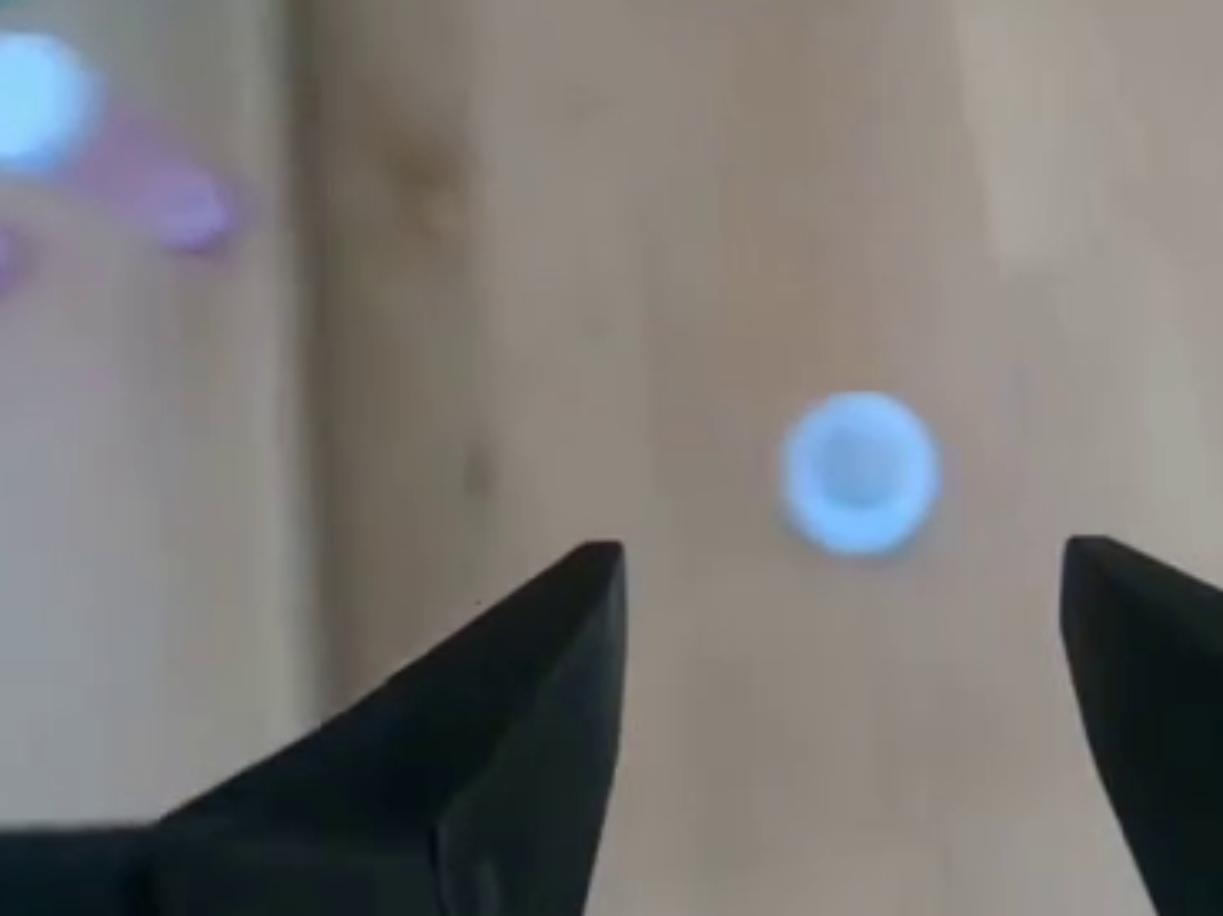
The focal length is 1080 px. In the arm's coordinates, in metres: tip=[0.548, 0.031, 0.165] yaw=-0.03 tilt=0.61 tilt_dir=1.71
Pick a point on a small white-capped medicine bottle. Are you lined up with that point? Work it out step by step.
Small white-capped medicine bottle: at (857, 473)
Going straight down, the gripper lands at: (867, 634)
Error right in the picture: about -0.001 m
Error up in the picture: about 0.034 m
Picture right, in the arm's axes = (cos(yaw), sin(yaw)) = (cos(-0.03), sin(-0.03)) = (1.000, -0.030)
Picture up, in the arm's axes = (-sin(yaw), cos(yaw)) = (0.030, 1.000)
Move = error right * picture right + error up * picture up = -0.001 * (1.000, -0.030) + 0.034 * (0.030, 1.000) = (0.000, 0.034) m
Goal = tip + move = (0.548, 0.031) + (0.000, 0.034) = (0.548, 0.065) m
Length of the move = sqrt(0.000^2 + 0.034^2) = 0.034 m
Lined up (within 0.02 m)? 0.034 >= 0.02, so no
